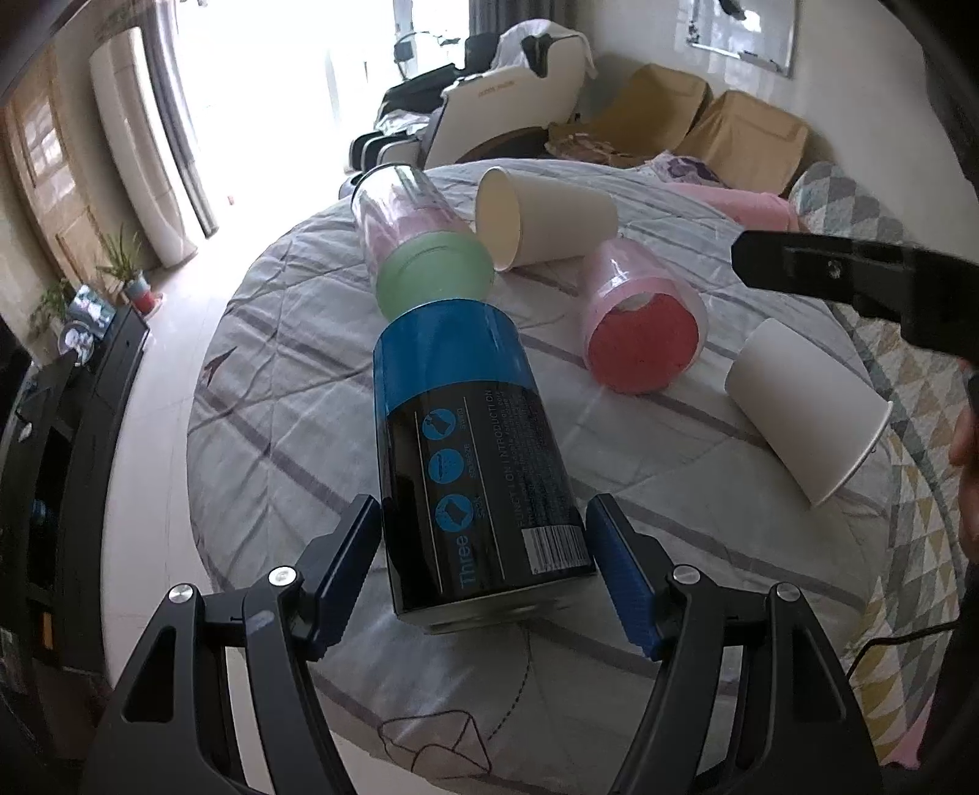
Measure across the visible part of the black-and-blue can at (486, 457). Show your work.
Actual span ≈ 5.5 cm
Opposite edges: (381, 478), (556, 444)
Apparent span = √((556 − 381)² + (478 − 444)²) = 178 px
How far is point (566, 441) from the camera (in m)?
0.169
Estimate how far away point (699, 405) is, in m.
0.179
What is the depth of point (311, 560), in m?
0.079
